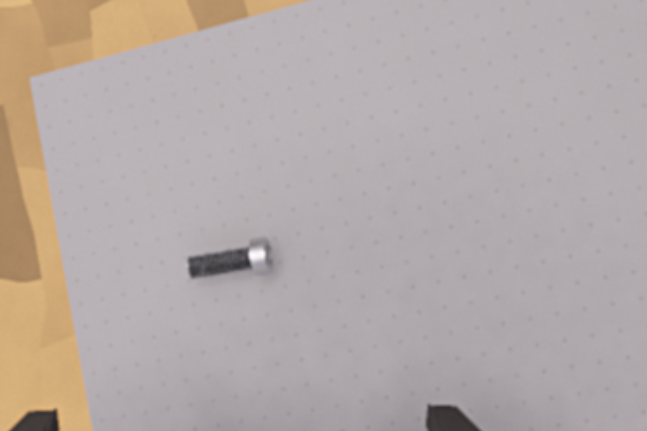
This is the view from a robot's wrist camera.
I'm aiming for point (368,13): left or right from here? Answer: right
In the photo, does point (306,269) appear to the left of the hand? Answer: Nope.
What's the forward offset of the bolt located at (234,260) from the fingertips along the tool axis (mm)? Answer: 82
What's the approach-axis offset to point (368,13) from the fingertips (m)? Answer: 0.122
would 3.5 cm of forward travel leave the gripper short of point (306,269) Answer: Yep.
